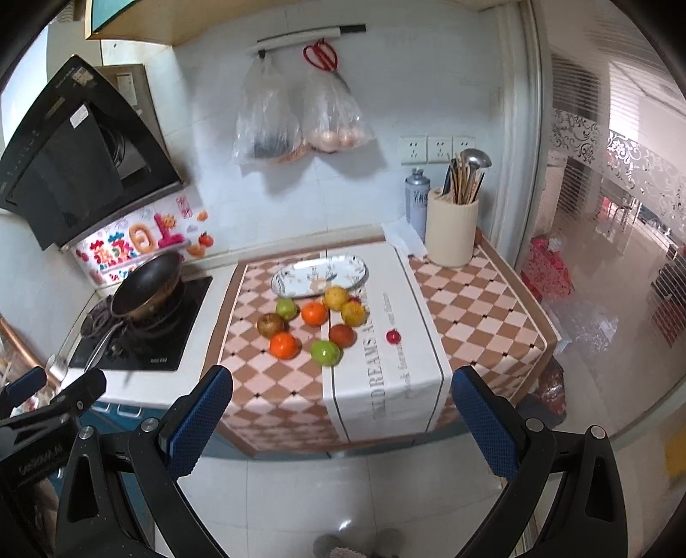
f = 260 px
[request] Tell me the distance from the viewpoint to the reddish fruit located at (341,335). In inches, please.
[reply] It's roughly 22.8 inches from the lens.
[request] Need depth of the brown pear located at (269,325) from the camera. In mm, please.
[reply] 612 millimeters from the camera.
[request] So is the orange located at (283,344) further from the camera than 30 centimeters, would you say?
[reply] Yes
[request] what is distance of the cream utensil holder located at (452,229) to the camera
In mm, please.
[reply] 660 millimeters.
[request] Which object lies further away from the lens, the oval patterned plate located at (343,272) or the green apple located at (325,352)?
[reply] The oval patterned plate, by depth.
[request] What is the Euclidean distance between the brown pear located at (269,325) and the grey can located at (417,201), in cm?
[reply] Around 55.6 centimeters.
